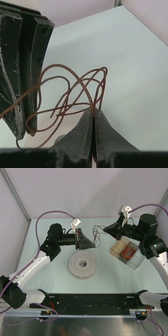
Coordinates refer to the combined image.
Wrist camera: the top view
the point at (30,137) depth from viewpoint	50.3 centimetres
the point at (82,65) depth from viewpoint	71.9 centimetres
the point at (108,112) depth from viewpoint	60.3 centimetres
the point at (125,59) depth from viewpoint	72.6 centimetres
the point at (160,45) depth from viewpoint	76.2 centimetres
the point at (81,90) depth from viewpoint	65.1 centimetres
